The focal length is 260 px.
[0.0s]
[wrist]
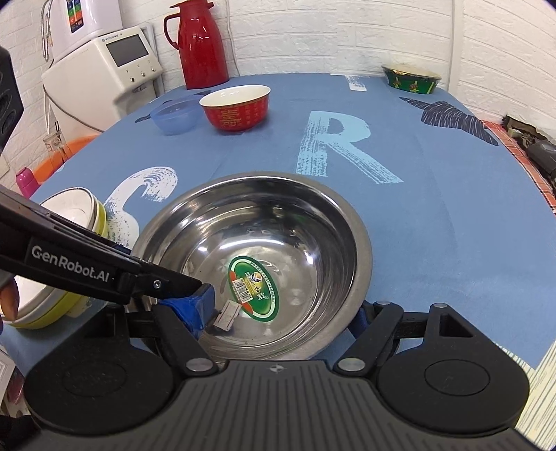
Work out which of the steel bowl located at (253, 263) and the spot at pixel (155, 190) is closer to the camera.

the steel bowl located at (253, 263)

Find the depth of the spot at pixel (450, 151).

29.9 cm

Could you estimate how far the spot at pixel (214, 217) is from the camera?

18.1 cm

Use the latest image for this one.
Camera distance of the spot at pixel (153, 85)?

80.1 cm

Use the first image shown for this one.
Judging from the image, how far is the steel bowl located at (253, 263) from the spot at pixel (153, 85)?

96.1 cm

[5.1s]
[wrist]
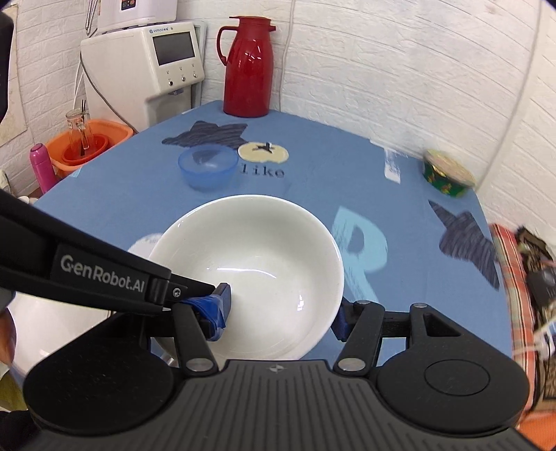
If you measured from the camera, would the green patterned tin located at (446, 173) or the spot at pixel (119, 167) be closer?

the spot at pixel (119, 167)

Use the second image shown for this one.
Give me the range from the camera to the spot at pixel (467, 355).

4.9 cm

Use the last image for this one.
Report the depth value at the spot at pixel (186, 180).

43.6 cm

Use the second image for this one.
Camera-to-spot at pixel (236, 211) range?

15.7 cm

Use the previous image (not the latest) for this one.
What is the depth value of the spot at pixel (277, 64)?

70.4 cm

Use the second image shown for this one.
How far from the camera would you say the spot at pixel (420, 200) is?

50.0 cm

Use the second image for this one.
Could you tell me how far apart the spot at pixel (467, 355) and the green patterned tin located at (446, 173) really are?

61.1 cm

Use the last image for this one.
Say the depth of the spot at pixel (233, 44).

58.2 cm

